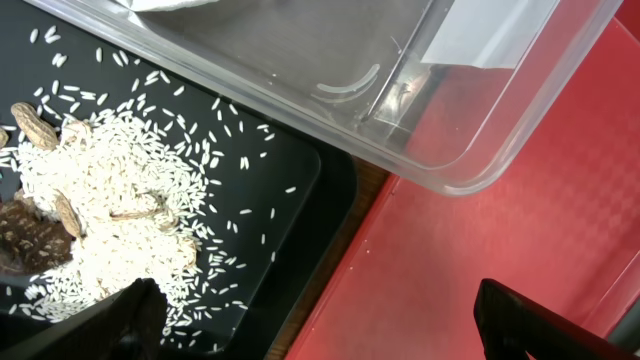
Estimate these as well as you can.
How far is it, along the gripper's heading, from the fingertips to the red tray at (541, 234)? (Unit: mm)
152
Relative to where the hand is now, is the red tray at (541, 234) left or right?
right
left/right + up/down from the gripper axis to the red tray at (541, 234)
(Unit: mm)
185 to the right, 86 down
